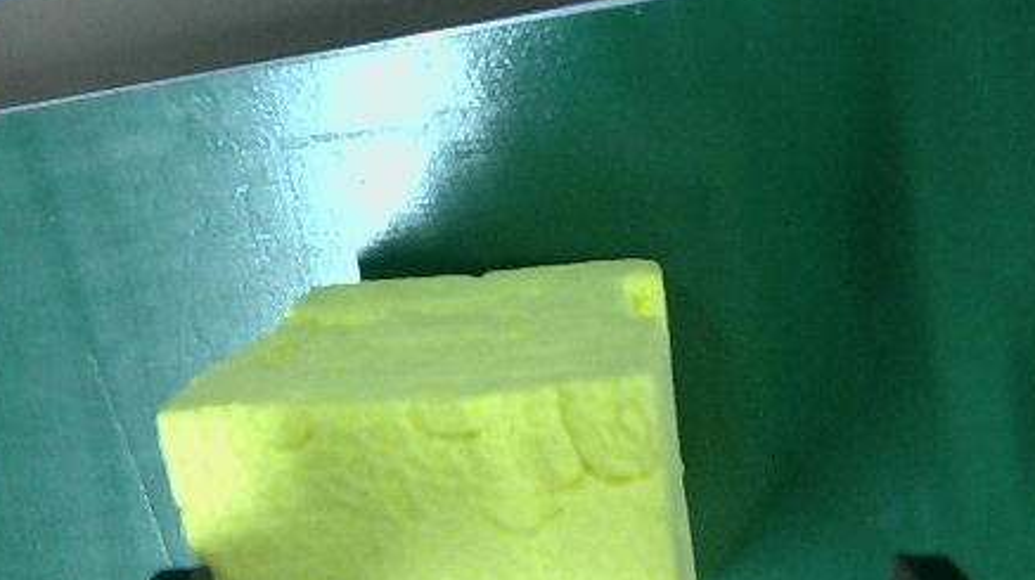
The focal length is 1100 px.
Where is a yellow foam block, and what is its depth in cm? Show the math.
Location: (425, 484)
Edge pixels: (193, 548), (682, 506)
Apparent size = sqrt((682 - 193)^2 + (548 - 506)^2) = 491 px
True size: about 6.2 cm
Distance = focal length * true size / apparent size = 1100 * 6.2 / 491 = 13.9 cm
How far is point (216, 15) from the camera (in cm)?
27.1
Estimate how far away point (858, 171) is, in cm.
16.3
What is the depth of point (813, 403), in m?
0.17
